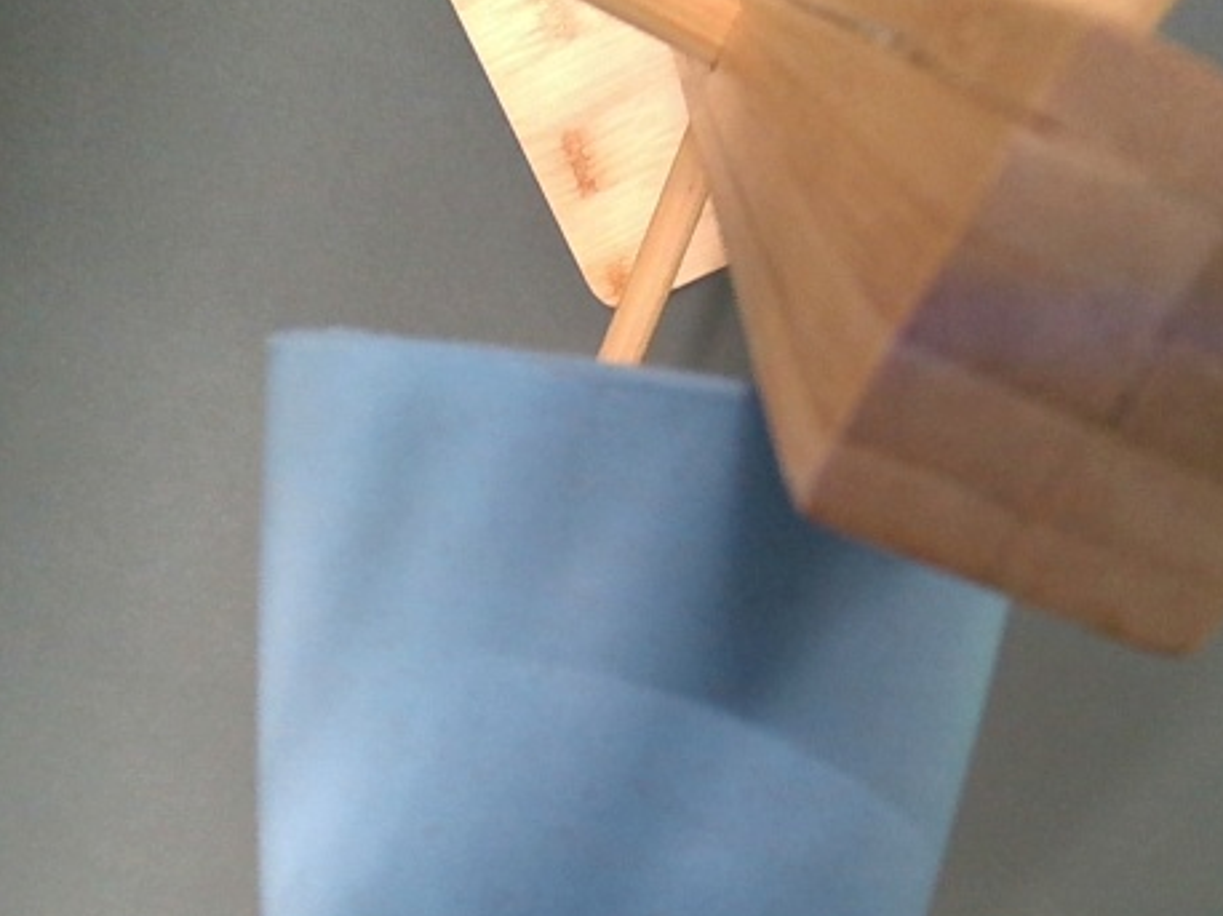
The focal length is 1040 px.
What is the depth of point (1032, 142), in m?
0.05
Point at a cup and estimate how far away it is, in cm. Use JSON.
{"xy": [618, 735], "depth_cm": 9.1}
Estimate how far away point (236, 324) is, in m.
0.39
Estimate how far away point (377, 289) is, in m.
0.38
